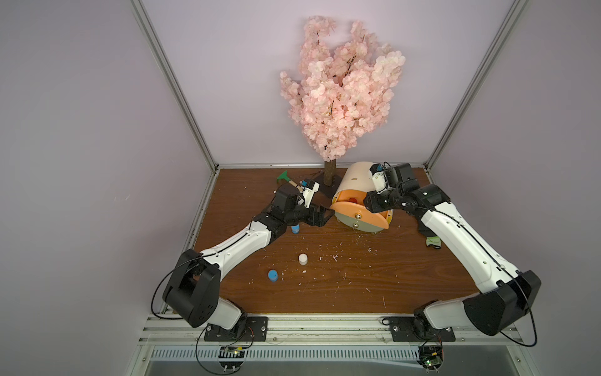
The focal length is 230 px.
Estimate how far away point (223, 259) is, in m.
0.472
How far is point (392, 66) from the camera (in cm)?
61.4
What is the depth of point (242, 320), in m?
0.660
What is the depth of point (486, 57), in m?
0.826
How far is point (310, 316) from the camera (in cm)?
78.2
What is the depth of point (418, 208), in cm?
51.9
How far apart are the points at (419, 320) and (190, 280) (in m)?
0.626
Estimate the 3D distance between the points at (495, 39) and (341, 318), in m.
1.104
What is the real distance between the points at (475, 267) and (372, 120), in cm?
46.4
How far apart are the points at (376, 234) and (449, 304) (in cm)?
41.4
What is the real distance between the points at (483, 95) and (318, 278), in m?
0.956
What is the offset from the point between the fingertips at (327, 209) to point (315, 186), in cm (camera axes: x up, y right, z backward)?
8.2, -4.3, 6.6
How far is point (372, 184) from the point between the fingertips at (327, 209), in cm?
19.1
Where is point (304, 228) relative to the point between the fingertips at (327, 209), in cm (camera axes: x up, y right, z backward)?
-10.1, -8.6, -16.5
